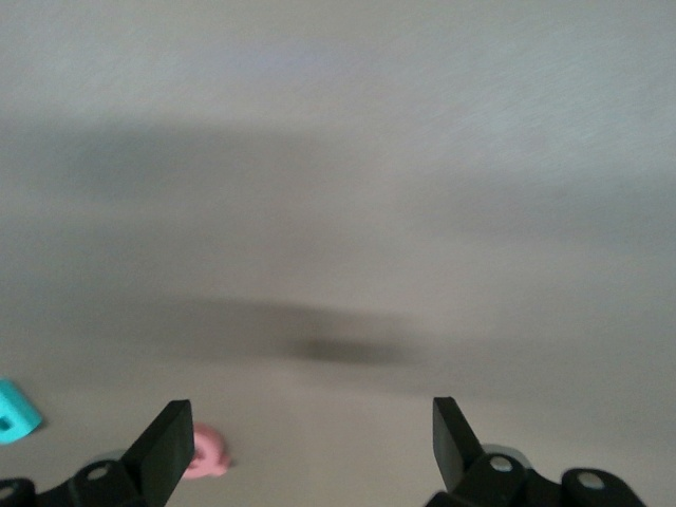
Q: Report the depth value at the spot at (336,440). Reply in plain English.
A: Seen from the camera, the spot at (336,440) lies at a depth of 9.1 inches.
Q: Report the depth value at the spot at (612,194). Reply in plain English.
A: Seen from the camera, the spot at (612,194) lies at a depth of 7.5 inches.
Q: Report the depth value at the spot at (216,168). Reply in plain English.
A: Seen from the camera, the spot at (216,168) lies at a depth of 7.5 inches.
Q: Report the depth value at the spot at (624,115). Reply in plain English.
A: Seen from the camera, the spot at (624,115) lies at a depth of 7.1 inches.
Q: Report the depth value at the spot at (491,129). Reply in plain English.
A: Seen from the camera, the spot at (491,129) lies at a depth of 7.2 inches.
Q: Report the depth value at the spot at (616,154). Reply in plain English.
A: Seen from the camera, the spot at (616,154) lies at a depth of 7.3 inches.
